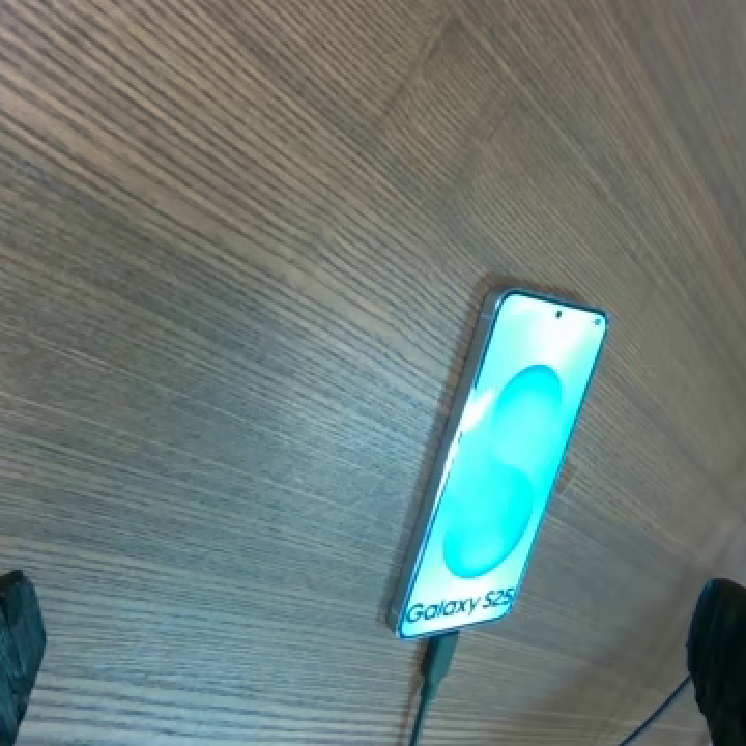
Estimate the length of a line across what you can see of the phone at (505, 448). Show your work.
Actual span ≈ 14.3 cm
Endpoints: (450, 628), (551, 299)
Span in pixels = sqrt((551 - 450)^2 + (628 - 299)^2) = 344 px
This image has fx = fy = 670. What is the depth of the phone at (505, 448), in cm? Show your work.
Distance = focal length * actual span / span in pixels = 670 * 14.3 / 344 = 27.9 cm
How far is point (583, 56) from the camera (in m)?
0.235
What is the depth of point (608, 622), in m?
0.396
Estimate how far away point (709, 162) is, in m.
0.304
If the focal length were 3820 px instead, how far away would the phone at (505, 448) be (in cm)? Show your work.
Distance = focal length * actual span / span in pixels = 3820 * 14.3 / 344 = 158.8 cm
